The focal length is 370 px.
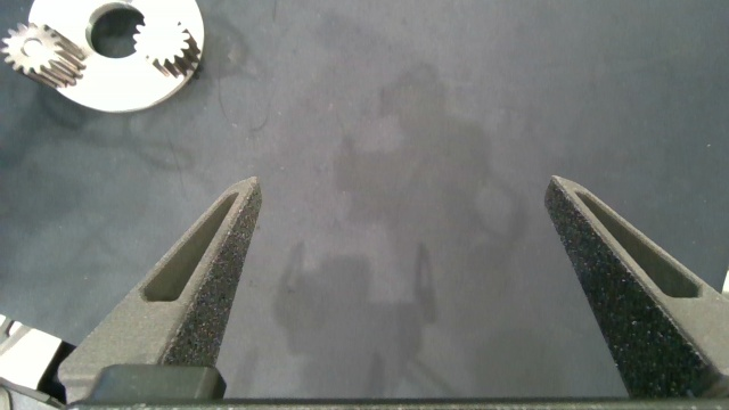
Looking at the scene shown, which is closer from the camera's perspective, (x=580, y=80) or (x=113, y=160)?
(x=113, y=160)

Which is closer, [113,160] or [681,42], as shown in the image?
[113,160]

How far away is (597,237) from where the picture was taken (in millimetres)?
95

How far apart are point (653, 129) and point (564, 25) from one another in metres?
0.130

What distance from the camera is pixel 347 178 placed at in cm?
31.9

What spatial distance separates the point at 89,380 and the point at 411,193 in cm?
27.7

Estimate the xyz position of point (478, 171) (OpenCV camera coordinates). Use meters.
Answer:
(0.097, -0.031, 0.330)

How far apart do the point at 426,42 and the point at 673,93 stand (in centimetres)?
24.7

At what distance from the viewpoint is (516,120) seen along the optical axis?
1.110ft

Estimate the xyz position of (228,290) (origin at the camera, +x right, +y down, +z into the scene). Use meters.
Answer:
(-0.037, 0.022, 0.097)

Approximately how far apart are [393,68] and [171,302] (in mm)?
302

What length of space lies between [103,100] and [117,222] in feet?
0.333

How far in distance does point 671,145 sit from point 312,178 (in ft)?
1.114

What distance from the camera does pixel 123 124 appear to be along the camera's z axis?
0.308 metres

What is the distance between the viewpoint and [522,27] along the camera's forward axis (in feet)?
1.147

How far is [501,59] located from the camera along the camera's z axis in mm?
344

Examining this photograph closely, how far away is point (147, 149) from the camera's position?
0.308m

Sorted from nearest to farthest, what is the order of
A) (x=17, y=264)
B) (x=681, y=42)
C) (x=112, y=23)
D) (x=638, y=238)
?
(x=638, y=238), (x=17, y=264), (x=112, y=23), (x=681, y=42)

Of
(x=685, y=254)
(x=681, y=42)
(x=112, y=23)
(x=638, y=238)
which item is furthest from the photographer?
(x=681, y=42)

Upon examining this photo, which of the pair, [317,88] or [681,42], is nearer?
[317,88]

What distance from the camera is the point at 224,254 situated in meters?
0.093

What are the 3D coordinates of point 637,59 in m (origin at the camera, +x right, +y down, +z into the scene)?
(0.260, -0.142, 0.356)

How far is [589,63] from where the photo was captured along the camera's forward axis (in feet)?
1.153
